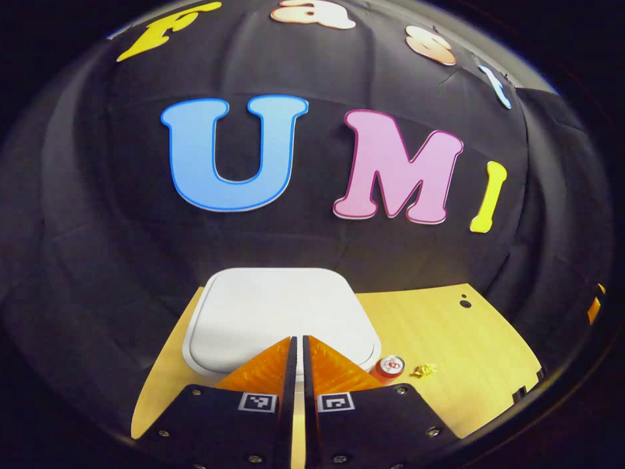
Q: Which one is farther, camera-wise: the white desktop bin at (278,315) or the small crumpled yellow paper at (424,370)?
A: the small crumpled yellow paper
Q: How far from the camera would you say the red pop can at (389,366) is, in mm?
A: 322 mm
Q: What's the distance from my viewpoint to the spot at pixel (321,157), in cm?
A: 45.5 cm
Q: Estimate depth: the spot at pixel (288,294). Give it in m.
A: 0.253 m
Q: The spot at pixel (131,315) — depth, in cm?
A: 50.1 cm
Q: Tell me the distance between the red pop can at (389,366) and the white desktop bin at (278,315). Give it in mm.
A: 297 mm
